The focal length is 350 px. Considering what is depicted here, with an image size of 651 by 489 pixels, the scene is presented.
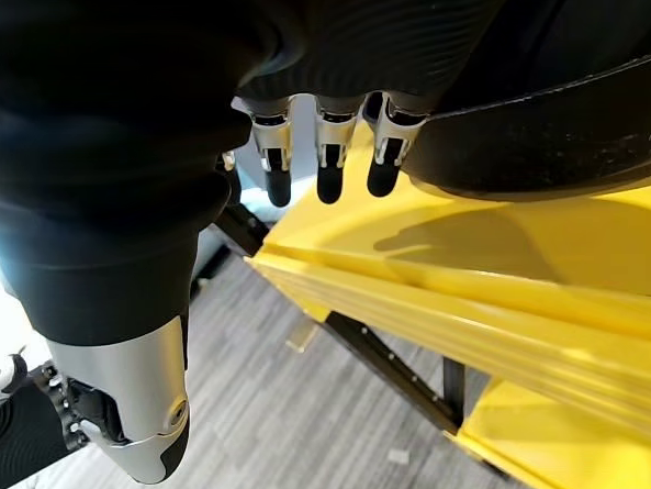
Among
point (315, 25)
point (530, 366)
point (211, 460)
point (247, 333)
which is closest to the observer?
point (315, 25)

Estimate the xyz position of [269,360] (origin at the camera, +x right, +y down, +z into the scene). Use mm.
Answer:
(-169, 350, 1013)

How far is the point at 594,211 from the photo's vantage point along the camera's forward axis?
12.6cm

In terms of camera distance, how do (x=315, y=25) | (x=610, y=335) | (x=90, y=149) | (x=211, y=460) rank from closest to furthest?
(x=90, y=149) → (x=315, y=25) → (x=610, y=335) → (x=211, y=460)

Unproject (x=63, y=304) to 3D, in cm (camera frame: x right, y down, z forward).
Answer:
(-4.6, 1.1, 5.9)

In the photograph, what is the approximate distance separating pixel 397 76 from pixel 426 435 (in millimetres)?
706

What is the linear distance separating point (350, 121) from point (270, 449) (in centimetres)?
88.8

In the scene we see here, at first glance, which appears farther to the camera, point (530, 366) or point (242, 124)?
point (530, 366)

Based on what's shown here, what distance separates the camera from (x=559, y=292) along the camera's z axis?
0.106 meters

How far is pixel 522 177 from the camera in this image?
0.435 feet

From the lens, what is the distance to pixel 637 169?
113mm

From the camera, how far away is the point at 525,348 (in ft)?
0.370

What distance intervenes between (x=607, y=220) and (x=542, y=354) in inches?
2.05

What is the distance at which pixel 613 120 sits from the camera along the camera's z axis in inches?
4.17

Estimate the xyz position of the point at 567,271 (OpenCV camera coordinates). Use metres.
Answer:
(0.077, 0.009, 0.113)

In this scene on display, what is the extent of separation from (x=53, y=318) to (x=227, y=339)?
1.257 m

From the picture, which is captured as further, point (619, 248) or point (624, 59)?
point (624, 59)

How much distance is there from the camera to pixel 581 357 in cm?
9.7

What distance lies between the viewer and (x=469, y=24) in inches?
2.84

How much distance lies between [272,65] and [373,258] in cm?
11.9

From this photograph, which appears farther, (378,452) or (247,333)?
(247,333)

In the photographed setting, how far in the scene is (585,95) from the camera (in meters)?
0.105

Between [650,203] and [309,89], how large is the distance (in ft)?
0.383
